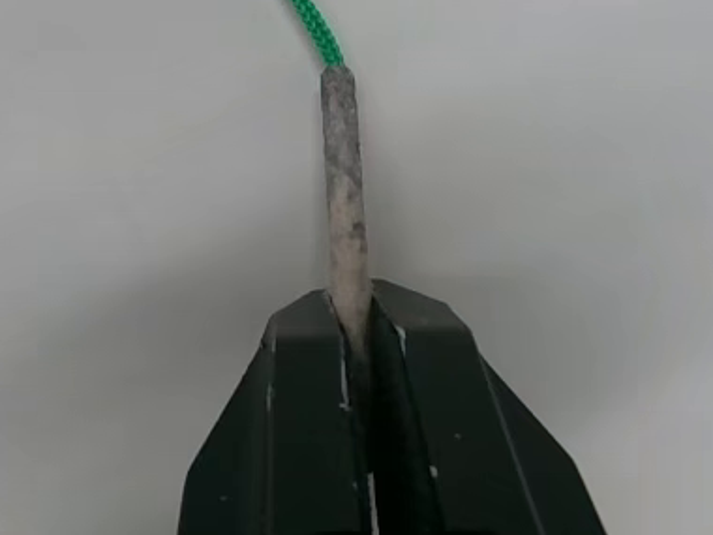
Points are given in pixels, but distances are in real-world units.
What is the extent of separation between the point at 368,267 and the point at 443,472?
3.6cm

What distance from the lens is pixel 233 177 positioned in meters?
0.102

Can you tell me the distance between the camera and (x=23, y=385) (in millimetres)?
95

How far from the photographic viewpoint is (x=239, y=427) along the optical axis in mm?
70

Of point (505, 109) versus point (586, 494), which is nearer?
point (586, 494)

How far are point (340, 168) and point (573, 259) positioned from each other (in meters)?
0.039

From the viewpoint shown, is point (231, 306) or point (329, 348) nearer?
point (329, 348)

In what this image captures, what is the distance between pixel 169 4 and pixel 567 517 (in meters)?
0.083

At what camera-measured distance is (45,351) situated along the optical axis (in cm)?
9.6

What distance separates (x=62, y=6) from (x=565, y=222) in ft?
0.262

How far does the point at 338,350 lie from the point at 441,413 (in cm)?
1.2

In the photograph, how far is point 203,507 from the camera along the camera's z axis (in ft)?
0.208

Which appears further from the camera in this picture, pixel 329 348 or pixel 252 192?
pixel 252 192

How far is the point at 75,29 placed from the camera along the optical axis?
0.100 meters

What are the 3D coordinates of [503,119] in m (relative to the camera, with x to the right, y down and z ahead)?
(0.022, -0.022, 0.113)

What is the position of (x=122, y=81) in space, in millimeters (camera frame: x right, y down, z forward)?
(-33, -26, 100)

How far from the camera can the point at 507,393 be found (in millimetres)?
75

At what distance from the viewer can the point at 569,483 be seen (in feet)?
0.221

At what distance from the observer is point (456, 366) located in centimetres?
7.4

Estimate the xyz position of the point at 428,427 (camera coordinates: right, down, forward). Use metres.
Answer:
(0.006, 0.014, 0.068)
